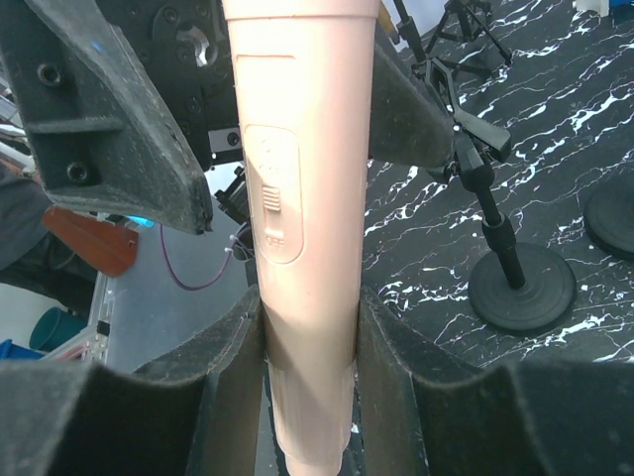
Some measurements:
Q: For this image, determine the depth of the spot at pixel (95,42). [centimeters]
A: 9.4 centimeters.
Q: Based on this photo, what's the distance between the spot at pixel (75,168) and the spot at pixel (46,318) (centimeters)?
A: 257.0 centimeters.
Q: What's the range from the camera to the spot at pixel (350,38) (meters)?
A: 0.083 meters.
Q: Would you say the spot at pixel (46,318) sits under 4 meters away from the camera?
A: Yes.
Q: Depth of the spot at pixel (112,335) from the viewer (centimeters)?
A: 82.7 centimeters.
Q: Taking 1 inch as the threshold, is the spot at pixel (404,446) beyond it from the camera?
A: Yes.
